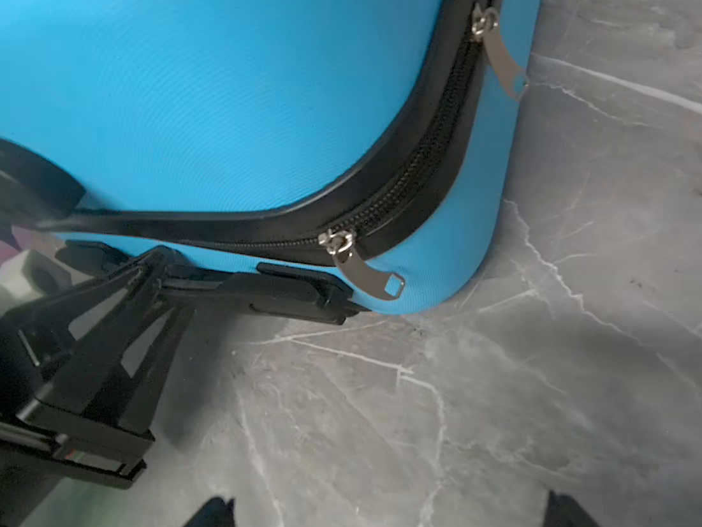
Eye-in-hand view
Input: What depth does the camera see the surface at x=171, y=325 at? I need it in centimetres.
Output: 24.0 centimetres
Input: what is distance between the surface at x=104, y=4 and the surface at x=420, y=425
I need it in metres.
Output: 0.188 metres
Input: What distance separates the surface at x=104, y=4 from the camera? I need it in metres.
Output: 0.092 metres
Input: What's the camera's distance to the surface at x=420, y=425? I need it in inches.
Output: 8.1 inches
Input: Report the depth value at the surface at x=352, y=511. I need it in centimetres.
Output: 20.5 centimetres
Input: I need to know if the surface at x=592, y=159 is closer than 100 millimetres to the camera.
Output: nope
